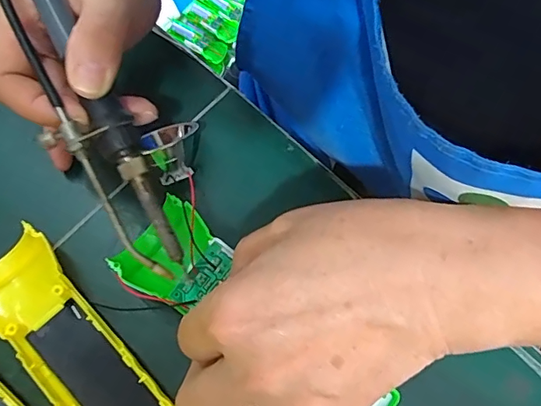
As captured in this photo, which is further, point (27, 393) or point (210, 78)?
point (210, 78)

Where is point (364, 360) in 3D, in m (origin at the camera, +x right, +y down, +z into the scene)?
(0.033, 0.055, 0.167)

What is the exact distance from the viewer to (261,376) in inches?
6.64

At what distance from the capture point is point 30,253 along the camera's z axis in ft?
0.87

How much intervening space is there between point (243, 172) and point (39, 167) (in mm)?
124

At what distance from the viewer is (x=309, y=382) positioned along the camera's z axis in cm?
16.8

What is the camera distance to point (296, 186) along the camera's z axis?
290 millimetres

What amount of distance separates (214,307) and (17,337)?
5.11 inches

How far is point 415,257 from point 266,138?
6.29 inches

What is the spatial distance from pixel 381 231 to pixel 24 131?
237 millimetres

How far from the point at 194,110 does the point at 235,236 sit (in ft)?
0.29

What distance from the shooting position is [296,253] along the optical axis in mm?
171

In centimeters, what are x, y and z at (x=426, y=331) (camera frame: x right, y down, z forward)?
(5.3, 4.4, 16.1)

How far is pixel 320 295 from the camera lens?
163 millimetres

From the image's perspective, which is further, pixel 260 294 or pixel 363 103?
pixel 363 103

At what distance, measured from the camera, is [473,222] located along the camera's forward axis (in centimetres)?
16.3

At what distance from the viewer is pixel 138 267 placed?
0.856 ft

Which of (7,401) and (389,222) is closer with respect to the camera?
(389,222)

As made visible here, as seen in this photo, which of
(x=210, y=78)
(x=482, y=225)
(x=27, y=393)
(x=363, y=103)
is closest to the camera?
(x=482, y=225)

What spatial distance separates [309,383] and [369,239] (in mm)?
56

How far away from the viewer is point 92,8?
8.31 inches

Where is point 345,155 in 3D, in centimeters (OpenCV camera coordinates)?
(4.2, -2.7, 26.6)

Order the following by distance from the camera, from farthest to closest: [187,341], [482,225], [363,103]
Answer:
[363,103]
[187,341]
[482,225]
